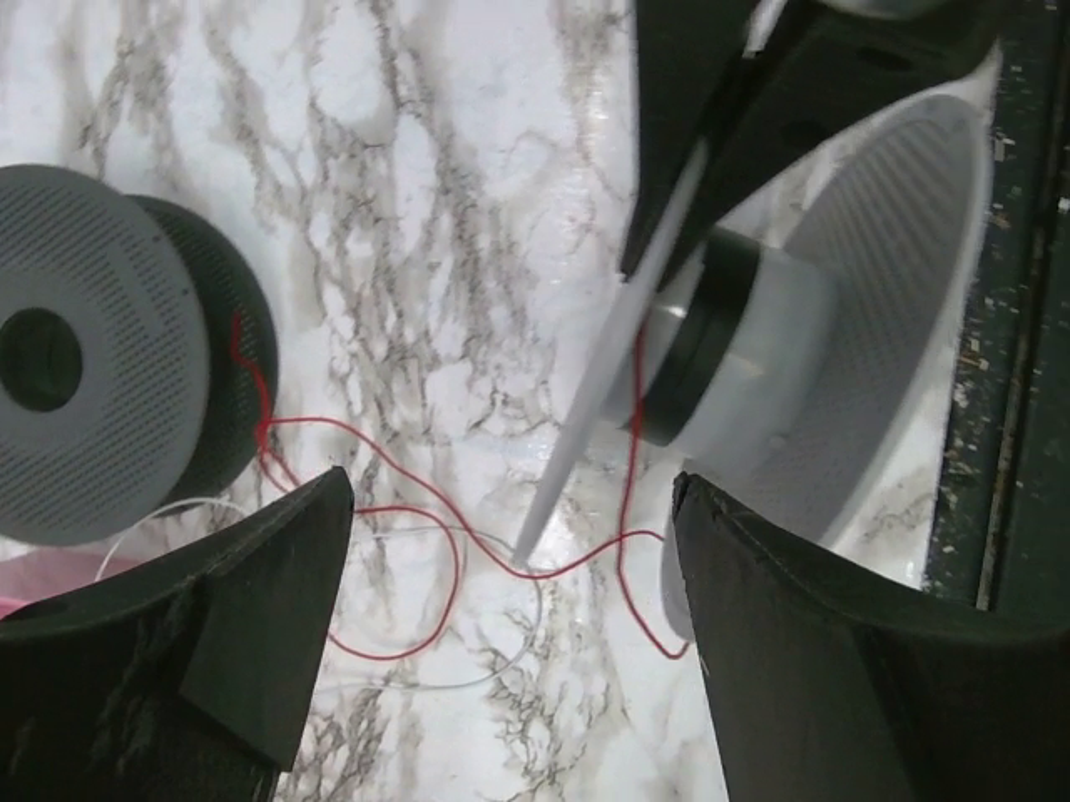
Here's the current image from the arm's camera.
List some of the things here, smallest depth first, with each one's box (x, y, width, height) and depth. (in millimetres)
gray plastic spool: [670, 94, 321, 454]; 182 mm
gray plastic spool: [0, 165, 278, 381]; 333 mm
pink object: [0, 548, 139, 70]; 380 mm

